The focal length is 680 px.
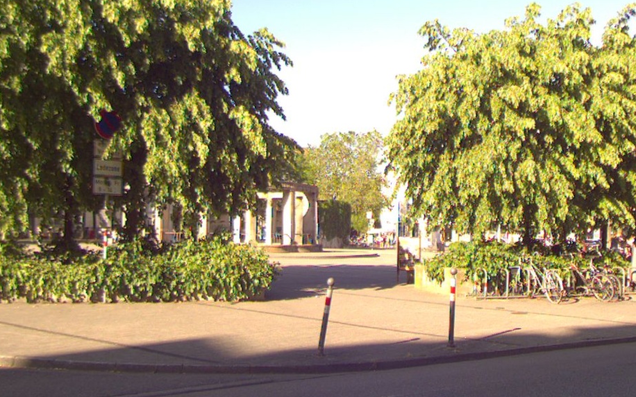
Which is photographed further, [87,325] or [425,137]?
[425,137]

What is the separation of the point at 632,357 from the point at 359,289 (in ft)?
25.8

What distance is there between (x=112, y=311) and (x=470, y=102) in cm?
910

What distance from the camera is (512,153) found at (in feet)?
51.4

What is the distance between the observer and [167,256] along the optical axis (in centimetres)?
1453

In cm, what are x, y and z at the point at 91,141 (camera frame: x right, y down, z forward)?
(-438, -104, 1365)

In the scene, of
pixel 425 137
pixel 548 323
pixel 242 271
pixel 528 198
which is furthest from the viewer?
pixel 425 137

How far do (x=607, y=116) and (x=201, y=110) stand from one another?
9492 mm

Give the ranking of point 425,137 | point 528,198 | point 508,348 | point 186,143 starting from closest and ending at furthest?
point 508,348, point 186,143, point 528,198, point 425,137

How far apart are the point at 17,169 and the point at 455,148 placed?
9640 millimetres

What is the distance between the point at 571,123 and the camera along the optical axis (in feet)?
50.2

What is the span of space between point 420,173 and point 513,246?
2.85m

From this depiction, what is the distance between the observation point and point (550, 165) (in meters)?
15.6

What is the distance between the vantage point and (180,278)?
14.0 metres

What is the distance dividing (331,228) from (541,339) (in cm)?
6322

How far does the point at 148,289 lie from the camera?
14.0 metres

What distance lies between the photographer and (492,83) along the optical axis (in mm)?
16066

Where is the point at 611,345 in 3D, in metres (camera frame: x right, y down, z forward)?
(4.13, 2.00, 9.33)

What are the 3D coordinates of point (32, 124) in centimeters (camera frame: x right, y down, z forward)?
(-509, -126, 1265)

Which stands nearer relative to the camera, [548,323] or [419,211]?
[548,323]

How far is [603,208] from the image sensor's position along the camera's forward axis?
16887mm

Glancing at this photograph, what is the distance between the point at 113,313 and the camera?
11702 mm

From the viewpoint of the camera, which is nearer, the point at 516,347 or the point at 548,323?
the point at 516,347
